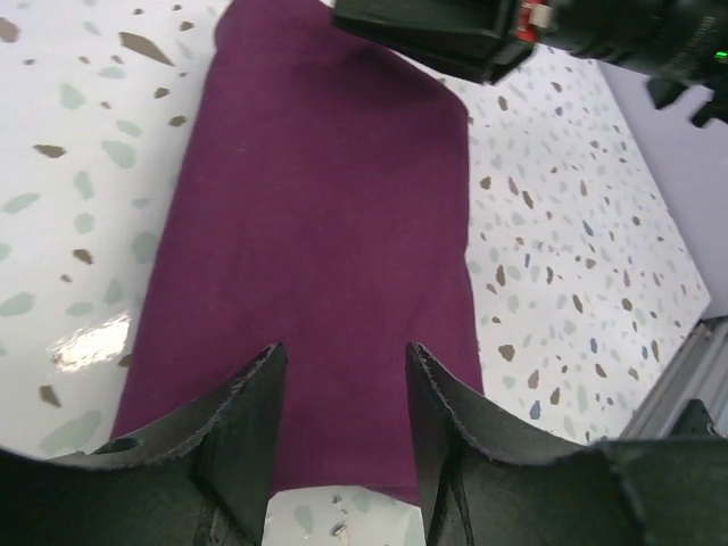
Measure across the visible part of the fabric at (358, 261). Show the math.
Real span ~ 18.3 cm
Opposite edges: (171, 211), (470, 291)
Apparent span = sqrt((470 - 171)**2 + (291 - 211)**2) = 310 px
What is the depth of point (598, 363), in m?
0.451
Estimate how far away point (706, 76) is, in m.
0.233
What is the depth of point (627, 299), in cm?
51.6
